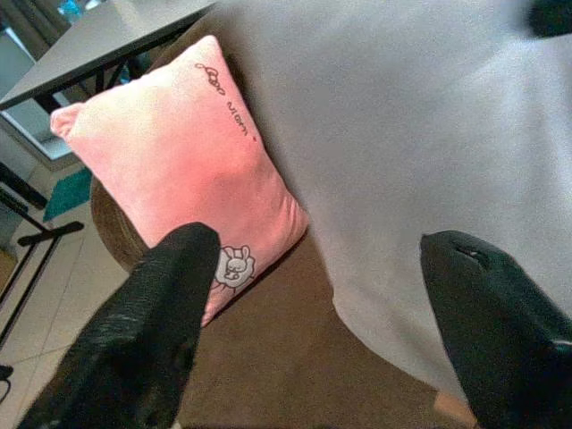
How far does the camera sit from pixel <483, 269>? Roughly is fine. Answer in a sentence. Answer: Looking through the camera, pixel <483, 269> is about 74 mm away.
What's the spatial distance between pixel <256, 128> and pixel <274, 273>? Roughly is fine. Answer in a sentence. Answer: The real-world distance between pixel <256, 128> and pixel <274, 273> is approximately 251 mm.
Range to pixel <274, 273>? Roughly is fine. Answer in a sentence. Answer: From the lens, pixel <274, 273> is about 634 mm away.
Can you measure pixel <483, 269> to pixel <308, 328>? Roughly is fine. Answer in a sentence. Answer: distance from pixel <483, 269> to pixel <308, 328> is roughly 498 mm
Which lies at a shorter distance from the camera: pixel <433, 412> or pixel <308, 328>? Answer in a sentence. Answer: The nearer to the camera, of pixel <433, 412> and pixel <308, 328>, is pixel <433, 412>.
Tell me the distance from the camera to pixel <55, 76>. Roughly is fine. Answer in a sentence. Answer: Measured from the camera, pixel <55, 76> is 777 mm away.
